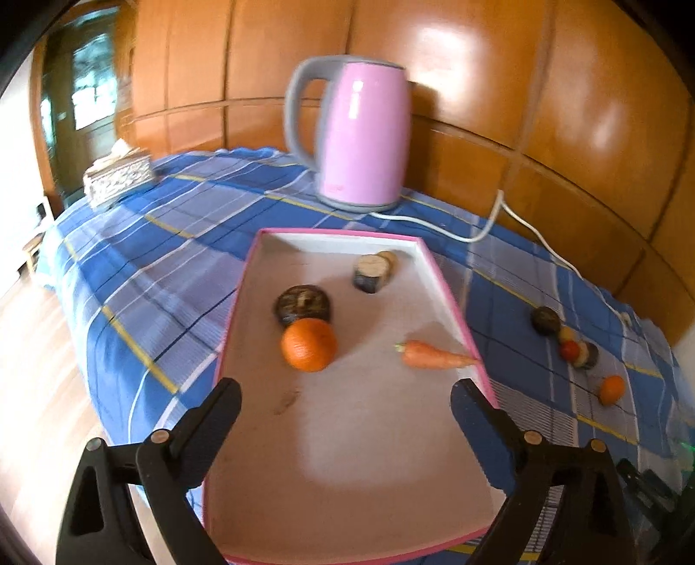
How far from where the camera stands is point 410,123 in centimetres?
32.9

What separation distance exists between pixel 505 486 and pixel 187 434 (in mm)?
98

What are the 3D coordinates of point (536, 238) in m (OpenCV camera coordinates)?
(0.376, -0.126, 0.417)

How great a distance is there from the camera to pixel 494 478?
6.0 cm

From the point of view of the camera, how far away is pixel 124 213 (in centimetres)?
36.2

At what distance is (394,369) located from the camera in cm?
20.4

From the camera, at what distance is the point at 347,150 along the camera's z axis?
32.9 centimetres

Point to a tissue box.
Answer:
(118, 178)

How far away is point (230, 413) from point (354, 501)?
3.96 inches

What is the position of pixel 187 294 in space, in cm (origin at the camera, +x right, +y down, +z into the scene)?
(-15.8, -0.8, 23.4)

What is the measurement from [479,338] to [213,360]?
0.802ft

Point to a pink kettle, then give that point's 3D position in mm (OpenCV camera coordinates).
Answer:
(363, 134), at (24, -228, 312)

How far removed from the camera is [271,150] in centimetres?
59.7

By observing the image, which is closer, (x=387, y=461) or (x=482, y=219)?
(x=387, y=461)

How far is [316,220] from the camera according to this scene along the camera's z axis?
361 millimetres

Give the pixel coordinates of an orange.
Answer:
[611,389]

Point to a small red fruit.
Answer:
(570, 349)

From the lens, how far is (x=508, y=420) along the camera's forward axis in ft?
0.237

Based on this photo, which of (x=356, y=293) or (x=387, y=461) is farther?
(x=356, y=293)

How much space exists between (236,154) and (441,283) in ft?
2.160

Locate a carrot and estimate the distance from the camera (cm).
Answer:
(435,357), 19.3 cm

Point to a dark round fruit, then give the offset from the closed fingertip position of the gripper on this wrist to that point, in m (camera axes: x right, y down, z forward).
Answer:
(303,303), offset (-0.033, -0.034, 0.078)

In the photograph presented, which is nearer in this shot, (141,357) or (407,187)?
(141,357)
